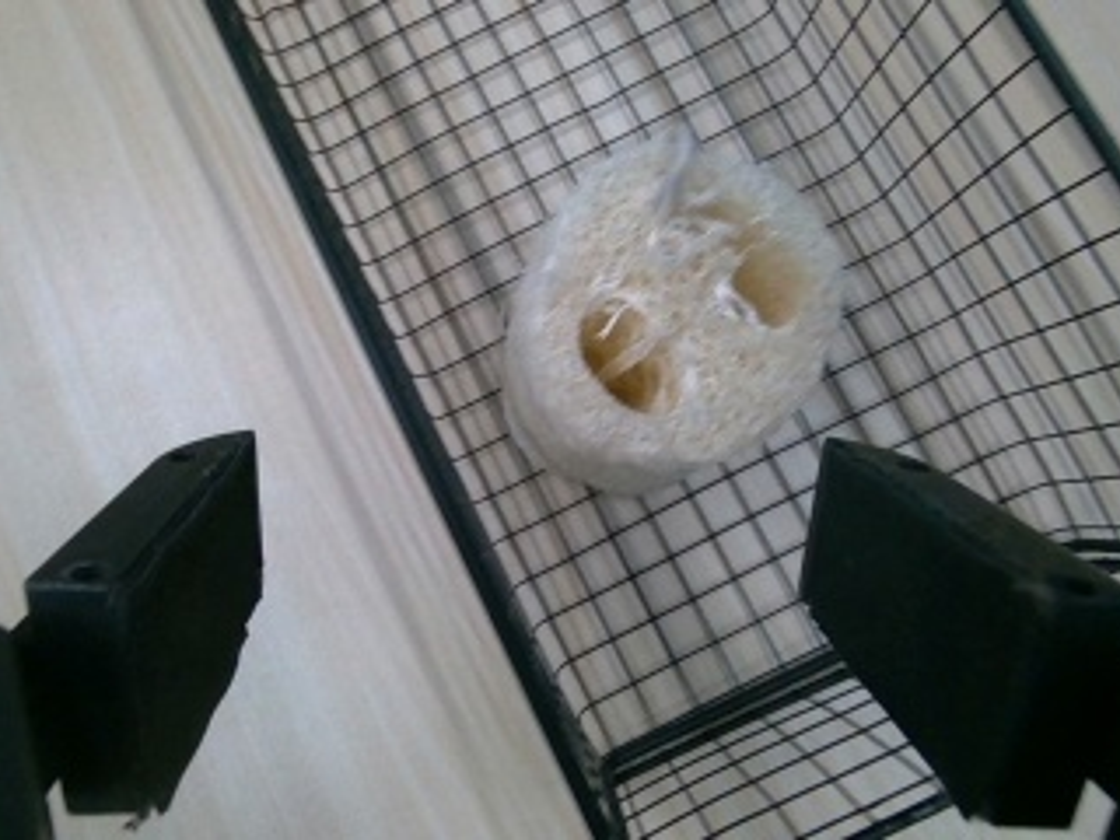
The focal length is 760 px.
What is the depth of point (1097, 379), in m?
0.211
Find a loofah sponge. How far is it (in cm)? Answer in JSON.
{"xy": [677, 292], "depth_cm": 14.2}
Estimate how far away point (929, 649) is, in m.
0.076
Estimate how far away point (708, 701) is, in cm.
21.1
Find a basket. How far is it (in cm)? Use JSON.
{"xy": [1016, 355], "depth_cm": 21.3}
